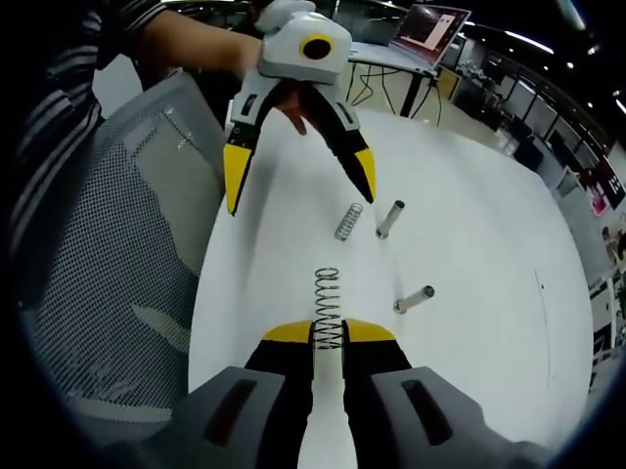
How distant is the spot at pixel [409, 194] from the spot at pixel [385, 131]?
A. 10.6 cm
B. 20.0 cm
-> B. 20.0 cm
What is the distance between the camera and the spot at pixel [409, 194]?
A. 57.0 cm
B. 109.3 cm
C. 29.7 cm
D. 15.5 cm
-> C. 29.7 cm
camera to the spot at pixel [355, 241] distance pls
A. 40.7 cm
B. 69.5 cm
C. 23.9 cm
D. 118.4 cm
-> C. 23.9 cm
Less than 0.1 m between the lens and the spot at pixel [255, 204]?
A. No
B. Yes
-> A. No
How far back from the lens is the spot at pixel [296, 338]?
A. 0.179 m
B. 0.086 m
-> B. 0.086 m
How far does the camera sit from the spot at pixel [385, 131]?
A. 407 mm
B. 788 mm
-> A. 407 mm
